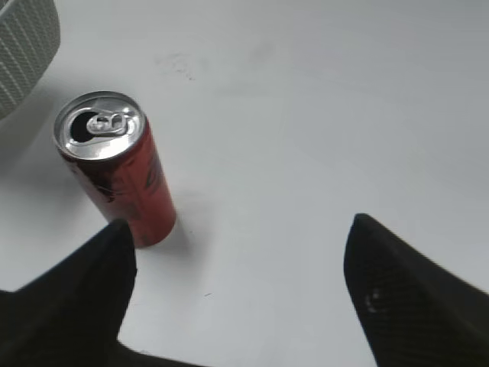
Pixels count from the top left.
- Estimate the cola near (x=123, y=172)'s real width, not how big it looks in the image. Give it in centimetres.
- 5.3 cm
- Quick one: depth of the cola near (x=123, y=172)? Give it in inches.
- 9.0 in
